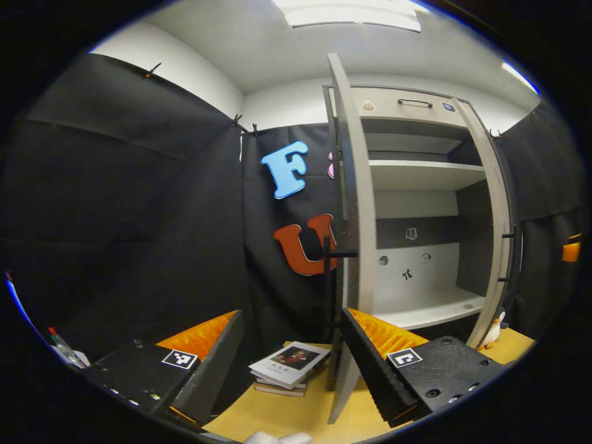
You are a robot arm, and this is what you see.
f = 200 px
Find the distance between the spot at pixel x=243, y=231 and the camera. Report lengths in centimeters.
102.0 cm
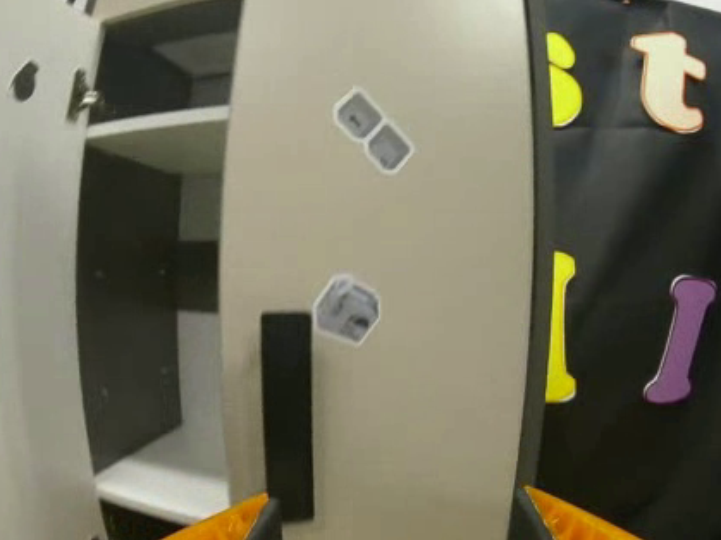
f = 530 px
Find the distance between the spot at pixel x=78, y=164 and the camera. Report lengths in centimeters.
48.2 cm
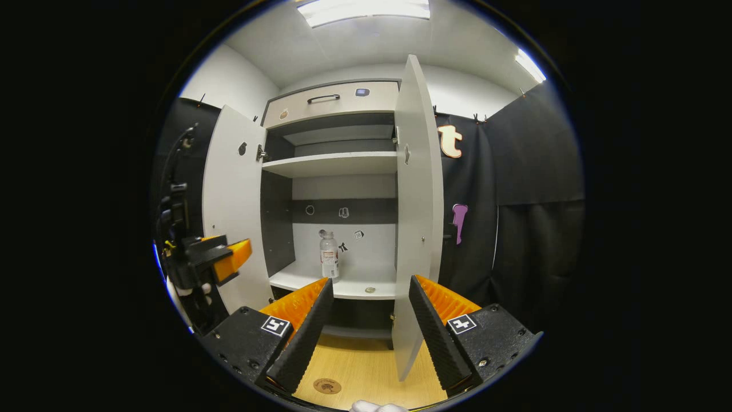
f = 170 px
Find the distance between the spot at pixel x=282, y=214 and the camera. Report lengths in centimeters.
59.9 cm
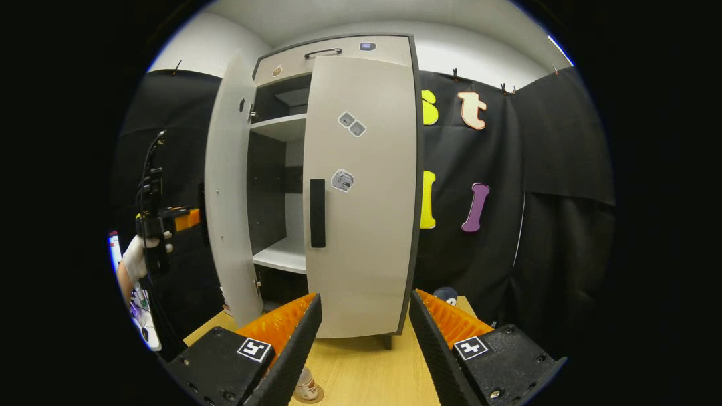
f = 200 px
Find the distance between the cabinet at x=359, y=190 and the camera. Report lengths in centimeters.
41.0 cm
